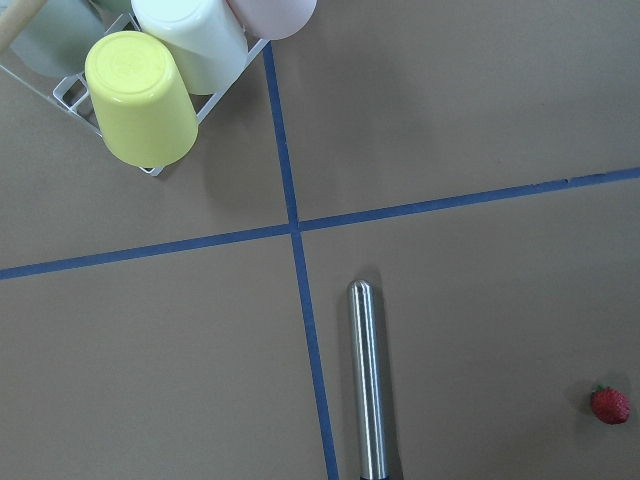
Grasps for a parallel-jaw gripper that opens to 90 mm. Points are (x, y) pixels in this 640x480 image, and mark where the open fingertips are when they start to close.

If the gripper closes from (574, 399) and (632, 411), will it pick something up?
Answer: Yes

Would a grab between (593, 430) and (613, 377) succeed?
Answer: Yes

